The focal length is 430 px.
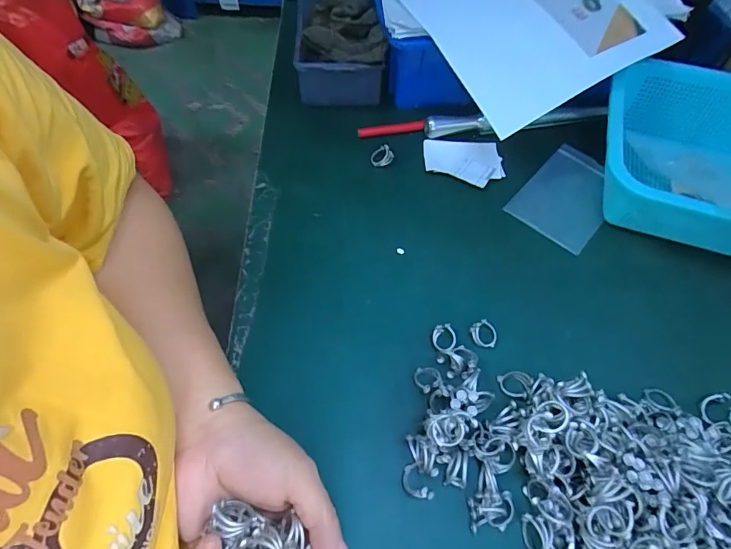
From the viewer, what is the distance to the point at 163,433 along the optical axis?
0.656 ft

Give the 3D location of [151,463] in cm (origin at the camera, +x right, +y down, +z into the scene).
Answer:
(-9.5, 8.4, 19.0)

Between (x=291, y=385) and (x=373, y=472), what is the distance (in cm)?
8.7

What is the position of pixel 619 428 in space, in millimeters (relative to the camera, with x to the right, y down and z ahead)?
(167, 101, 281)

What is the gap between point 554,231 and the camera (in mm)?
402

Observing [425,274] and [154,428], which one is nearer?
[154,428]

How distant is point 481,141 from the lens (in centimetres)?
46.2

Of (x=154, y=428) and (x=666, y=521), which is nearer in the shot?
(x=154, y=428)

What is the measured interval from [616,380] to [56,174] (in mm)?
387

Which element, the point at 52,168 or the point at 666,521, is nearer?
the point at 52,168

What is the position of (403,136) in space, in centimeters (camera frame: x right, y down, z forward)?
(4.2, -15.2, 46.9)

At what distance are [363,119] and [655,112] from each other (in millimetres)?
307

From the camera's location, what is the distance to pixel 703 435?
0.288 metres

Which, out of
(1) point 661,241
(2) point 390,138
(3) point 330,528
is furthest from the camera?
(2) point 390,138

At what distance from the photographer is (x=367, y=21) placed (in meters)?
0.470

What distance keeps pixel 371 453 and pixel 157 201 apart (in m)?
0.244

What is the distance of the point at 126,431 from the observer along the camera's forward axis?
183 millimetres

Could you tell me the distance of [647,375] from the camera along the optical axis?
0.330 meters

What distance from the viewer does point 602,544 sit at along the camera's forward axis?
25.3cm

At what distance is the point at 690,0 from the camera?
418 mm

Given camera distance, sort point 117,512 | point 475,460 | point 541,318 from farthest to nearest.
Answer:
point 541,318, point 475,460, point 117,512

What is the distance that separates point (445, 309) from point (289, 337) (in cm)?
13.2

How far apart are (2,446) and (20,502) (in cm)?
2.3
